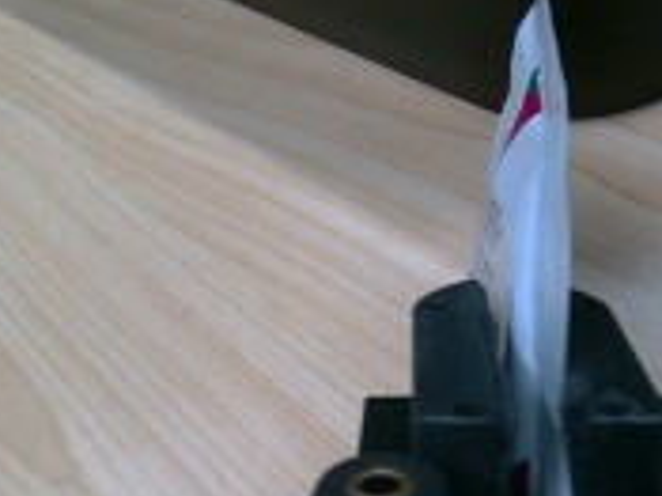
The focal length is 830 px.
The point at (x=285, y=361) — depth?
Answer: Roughly 16.3 centimetres from the viewpoint.
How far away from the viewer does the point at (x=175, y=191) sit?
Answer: Maybe 19.6 centimetres.
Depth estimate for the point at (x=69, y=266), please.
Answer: Roughly 19.6 centimetres.
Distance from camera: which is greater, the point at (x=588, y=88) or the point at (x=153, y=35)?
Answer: The point at (x=153, y=35) sits farther back.
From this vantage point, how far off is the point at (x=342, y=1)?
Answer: Estimated at 18.0 centimetres.
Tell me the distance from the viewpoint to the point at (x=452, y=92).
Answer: Approximately 18.0 centimetres.
